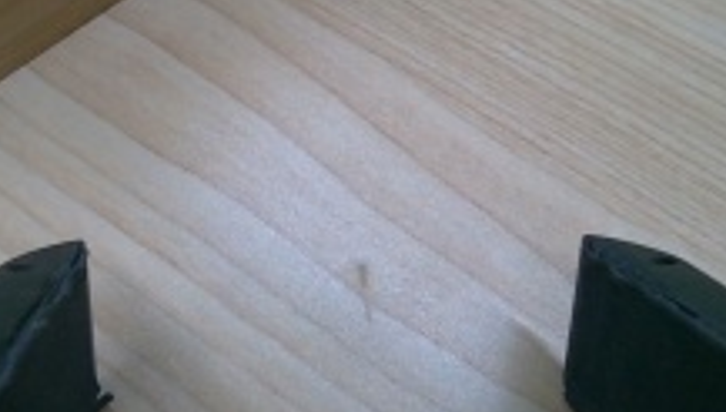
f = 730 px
**In the actual world, the spot at <707, 72> is how far from the spot at <55, 383>?
A) 2 inches
B) 5 inches**
B

**Compared to the spot at <55, 172>, how much farther from the lens is the spot at <617, 41>? A rough figure will do.**
1 inch

**The spot at <707, 72> is how far from the camera?
A) 6 inches
B) 17 inches
C) 3 inches
D) 10 inches**
A

**Tell me how far it is between the spot at <242, 380> and the spot at <617, 41>.
A) 4 inches
B) 6 inches**
A

